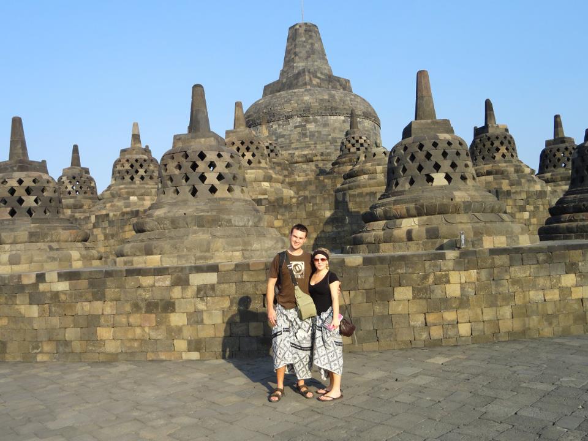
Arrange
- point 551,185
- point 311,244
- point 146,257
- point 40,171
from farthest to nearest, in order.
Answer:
point 551,185 → point 311,244 → point 40,171 → point 146,257

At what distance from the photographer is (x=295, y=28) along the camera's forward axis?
110ft

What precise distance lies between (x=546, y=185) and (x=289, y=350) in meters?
15.9

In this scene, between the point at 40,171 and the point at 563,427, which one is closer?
the point at 563,427

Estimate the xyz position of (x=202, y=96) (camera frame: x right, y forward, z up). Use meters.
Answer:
(-1.82, 9.42, 2.47)

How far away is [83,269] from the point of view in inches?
275

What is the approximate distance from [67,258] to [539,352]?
8543mm

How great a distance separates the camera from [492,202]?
8703mm

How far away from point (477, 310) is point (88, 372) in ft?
17.4

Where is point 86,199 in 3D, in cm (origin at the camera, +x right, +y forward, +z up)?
(-1021, 2322, 104)

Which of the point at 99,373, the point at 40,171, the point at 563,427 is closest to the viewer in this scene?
the point at 563,427

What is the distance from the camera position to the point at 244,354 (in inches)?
254

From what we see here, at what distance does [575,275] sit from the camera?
696cm

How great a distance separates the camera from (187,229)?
8109 millimetres

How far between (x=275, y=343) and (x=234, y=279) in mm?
2155

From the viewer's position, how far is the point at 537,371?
4.97 metres

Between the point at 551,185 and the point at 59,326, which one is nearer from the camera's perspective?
the point at 59,326

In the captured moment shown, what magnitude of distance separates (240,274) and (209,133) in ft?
11.9

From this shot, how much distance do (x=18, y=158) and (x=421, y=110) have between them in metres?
8.70

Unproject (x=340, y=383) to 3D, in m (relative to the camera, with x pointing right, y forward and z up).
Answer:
(0.48, 4.89, -1.68)

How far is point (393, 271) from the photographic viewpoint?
21.5ft

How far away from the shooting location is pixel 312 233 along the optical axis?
14.3m
